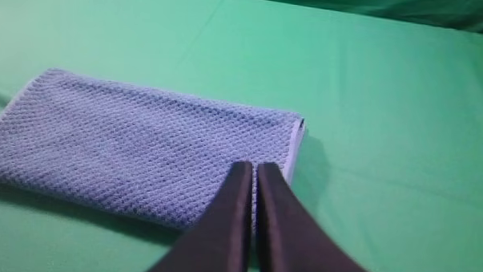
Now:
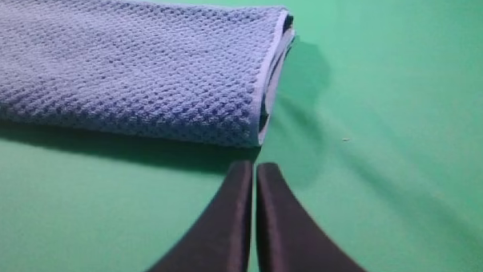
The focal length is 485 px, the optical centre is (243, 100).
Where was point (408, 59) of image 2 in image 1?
[390, 164]
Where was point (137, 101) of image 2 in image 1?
[190, 209]
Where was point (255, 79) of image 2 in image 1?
hidden
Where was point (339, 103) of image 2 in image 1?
[335, 207]
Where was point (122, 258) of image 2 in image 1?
out of view
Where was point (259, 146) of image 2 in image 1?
hidden
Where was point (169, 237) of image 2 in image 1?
out of view
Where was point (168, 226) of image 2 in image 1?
out of view
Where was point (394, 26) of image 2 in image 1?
[383, 127]
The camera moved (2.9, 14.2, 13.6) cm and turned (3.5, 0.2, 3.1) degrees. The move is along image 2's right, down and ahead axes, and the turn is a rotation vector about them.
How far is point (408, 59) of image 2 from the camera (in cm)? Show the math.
In image 1: (390, 164)
Lens distortion: small
Corrected for the turn = (390, 164) rotated by (-3.5, -0.2, -3.1) degrees = (394, 186)
Parallax in y = 186 − 59 = 127 px
Pixels from centre = 186 − 100 = 86 px
Depth = (focal length × move down − pixels from centre × move ahead) ÷ parallax = (485 × 14.2 − 86 × 13.6) ÷ 127 = (6887 − 1169.6) ÷ 127 = 5717.4 ÷ 127 = 45.0 cm
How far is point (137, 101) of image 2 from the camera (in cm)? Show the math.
In image 1: (190, 209)
Lens distortion: small
Corrected for the turn = (190, 209) rotated by (-3.5, -0.2, -3.1) degrees = (194, 243)
Parallax in y = 243 − 101 = 142 px
Pixels from centre = 243 − 100 = 143 px
Depth = (focal length × move down − pixels from centre × move ahead) ÷ parallax = (485 × 14.2 − 143 × 13.6) ÷ 142 = (6887 − 1944.8) ÷ 142 = 4942.2 ÷ 142 = 34.8 cm
